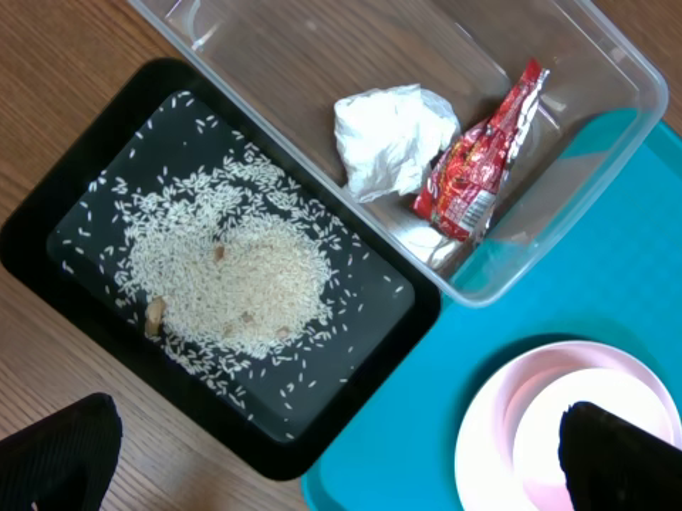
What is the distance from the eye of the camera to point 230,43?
35.2 cm

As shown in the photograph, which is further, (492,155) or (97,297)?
(97,297)

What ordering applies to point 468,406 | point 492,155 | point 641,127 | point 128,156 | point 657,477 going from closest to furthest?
point 657,477, point 641,127, point 492,155, point 128,156, point 468,406

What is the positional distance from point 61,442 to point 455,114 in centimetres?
31.2

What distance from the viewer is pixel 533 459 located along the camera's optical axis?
0.322m

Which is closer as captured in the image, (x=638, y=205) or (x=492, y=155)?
(x=492, y=155)

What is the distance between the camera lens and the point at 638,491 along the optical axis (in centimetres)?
7.2

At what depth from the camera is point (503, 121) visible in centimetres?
32.0

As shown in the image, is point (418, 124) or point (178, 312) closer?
point (418, 124)

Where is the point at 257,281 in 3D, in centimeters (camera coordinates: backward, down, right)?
(-35.8, 2.0, -6.4)

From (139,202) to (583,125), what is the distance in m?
0.336

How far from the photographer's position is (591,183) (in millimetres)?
275

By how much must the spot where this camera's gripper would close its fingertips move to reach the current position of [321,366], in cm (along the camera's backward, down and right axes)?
(-27.0, 5.4, -1.5)

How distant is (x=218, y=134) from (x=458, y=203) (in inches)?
7.38

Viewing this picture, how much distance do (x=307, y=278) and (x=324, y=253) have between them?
24 millimetres

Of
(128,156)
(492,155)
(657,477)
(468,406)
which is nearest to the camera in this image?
(657,477)

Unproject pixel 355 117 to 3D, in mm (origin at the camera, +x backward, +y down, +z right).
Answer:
(-313, -94, 10)

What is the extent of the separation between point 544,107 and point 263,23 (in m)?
0.227

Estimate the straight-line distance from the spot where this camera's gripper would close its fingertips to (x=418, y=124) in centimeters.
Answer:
25.3

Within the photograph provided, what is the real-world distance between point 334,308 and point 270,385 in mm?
79

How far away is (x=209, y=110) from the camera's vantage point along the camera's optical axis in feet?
1.154

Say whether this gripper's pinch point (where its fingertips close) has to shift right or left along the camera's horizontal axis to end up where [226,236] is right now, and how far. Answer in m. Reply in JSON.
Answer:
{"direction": "left", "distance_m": 0.088}

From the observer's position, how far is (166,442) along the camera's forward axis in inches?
14.31

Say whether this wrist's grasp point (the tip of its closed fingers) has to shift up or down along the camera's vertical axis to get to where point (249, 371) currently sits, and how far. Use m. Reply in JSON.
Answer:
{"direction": "down", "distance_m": 0.057}

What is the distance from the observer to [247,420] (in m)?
0.364

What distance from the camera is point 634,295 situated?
37.6cm

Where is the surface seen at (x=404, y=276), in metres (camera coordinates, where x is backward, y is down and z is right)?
(-0.366, 0.016, 0.050)
